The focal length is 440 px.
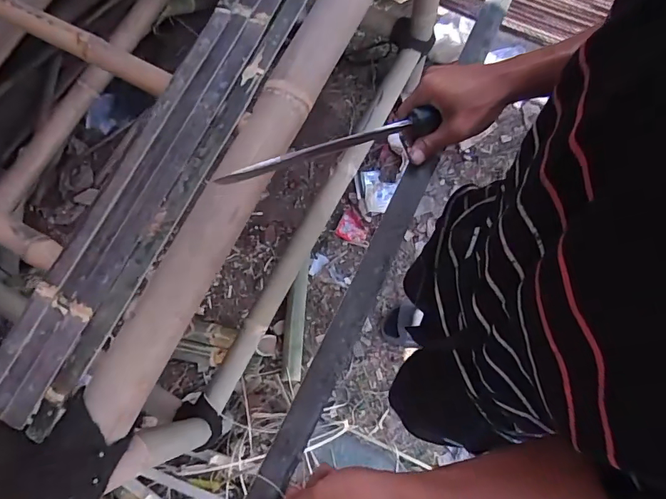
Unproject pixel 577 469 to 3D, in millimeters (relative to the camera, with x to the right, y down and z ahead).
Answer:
(195, 175, 351)

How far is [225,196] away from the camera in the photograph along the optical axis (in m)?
0.573

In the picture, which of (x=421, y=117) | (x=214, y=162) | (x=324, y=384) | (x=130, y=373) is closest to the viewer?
(x=324, y=384)

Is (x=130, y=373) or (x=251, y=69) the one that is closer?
(x=130, y=373)

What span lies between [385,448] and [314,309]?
1.527ft

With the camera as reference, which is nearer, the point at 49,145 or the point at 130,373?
the point at 130,373

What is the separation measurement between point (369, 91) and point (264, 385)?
107.7cm

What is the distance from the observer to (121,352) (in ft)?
1.755

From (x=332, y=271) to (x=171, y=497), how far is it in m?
0.817

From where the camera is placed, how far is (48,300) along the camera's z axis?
0.566m

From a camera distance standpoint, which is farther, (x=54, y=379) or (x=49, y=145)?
(x=49, y=145)

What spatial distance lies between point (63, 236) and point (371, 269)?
1418mm

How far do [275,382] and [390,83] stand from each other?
98.2 cm

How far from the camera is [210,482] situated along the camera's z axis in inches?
50.48

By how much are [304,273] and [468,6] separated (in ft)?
3.290

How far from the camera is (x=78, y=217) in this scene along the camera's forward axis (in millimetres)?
1508

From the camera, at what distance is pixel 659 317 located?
436 mm

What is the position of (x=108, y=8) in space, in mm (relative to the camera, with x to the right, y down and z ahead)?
(-803, -865, 1581)

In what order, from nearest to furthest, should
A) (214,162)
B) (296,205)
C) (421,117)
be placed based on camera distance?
(421,117), (214,162), (296,205)

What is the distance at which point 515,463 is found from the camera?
375 mm

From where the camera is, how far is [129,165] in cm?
61.0

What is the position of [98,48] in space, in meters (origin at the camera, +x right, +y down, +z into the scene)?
(-0.361, -0.310, 0.680)

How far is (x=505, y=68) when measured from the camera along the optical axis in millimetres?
455
